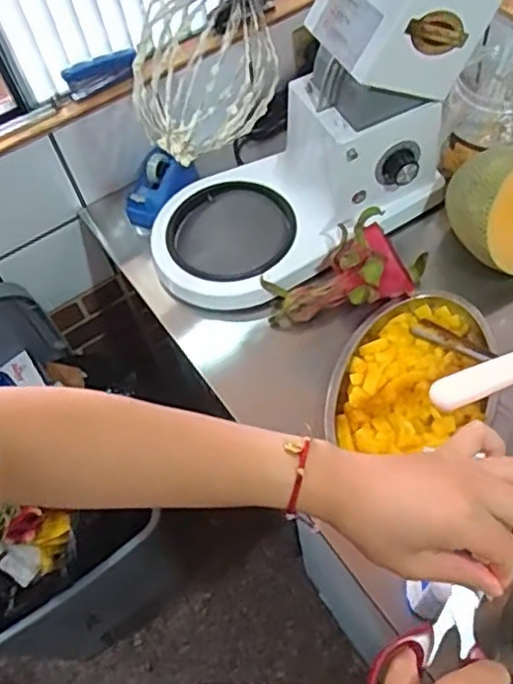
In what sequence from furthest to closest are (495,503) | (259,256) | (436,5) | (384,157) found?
(259,256)
(384,157)
(436,5)
(495,503)

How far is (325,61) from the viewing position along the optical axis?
2.500 feet

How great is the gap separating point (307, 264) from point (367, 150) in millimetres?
156

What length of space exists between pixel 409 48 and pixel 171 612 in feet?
3.83

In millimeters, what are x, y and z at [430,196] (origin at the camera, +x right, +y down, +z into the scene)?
(234, -196, 863)

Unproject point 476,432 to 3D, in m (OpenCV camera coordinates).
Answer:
(0.148, 0.060, 0.436)

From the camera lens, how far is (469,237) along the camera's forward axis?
2.474 ft

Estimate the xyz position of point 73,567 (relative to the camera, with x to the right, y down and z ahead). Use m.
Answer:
(-0.254, 0.316, 0.964)

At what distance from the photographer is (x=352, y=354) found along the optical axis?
0.74 meters

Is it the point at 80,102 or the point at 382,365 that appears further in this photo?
the point at 80,102

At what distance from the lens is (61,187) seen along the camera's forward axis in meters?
0.90

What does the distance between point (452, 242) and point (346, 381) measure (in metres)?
0.29

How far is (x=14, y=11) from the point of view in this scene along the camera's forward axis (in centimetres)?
76.8

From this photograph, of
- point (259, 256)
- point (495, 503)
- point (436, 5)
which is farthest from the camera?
point (259, 256)

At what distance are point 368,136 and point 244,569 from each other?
97.9 cm

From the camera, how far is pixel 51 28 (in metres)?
0.82

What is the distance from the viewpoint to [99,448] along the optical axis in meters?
0.41

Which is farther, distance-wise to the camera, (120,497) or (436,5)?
(436,5)

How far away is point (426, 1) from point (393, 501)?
0.50 m

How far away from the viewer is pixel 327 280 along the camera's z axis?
0.81m

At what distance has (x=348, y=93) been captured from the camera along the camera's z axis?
74.5cm

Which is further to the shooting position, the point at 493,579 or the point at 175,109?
the point at 175,109

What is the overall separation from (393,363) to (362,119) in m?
0.28
